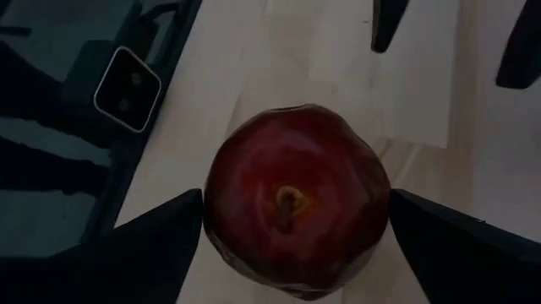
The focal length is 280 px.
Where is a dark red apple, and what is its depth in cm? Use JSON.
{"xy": [297, 189], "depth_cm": 8.9}
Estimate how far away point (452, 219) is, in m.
0.08
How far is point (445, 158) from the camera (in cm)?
16.5
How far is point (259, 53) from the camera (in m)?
0.21
